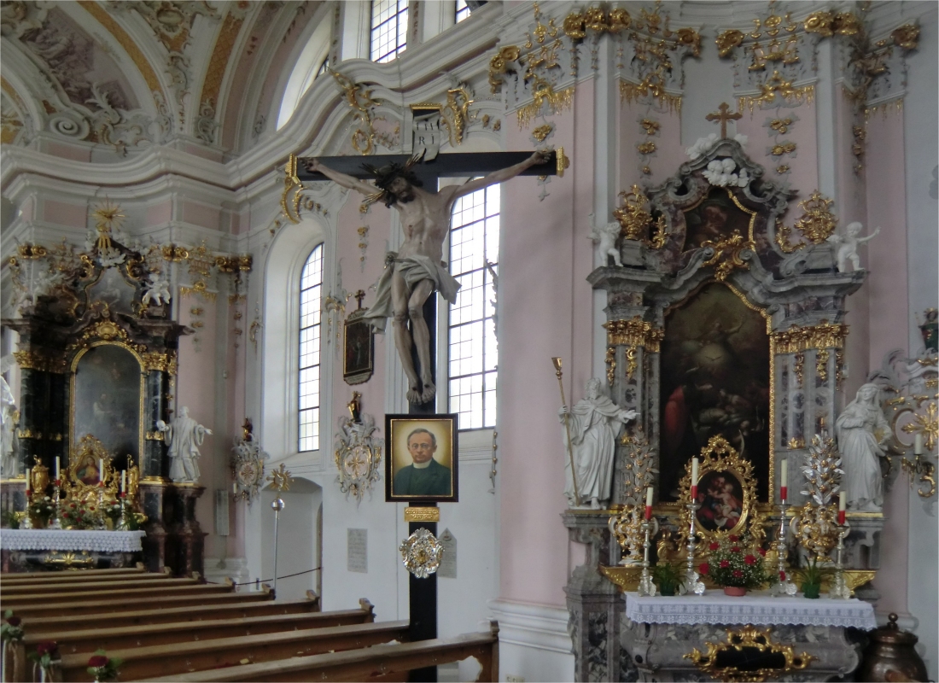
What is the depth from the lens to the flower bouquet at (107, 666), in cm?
484.8
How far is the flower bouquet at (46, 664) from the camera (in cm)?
521.1
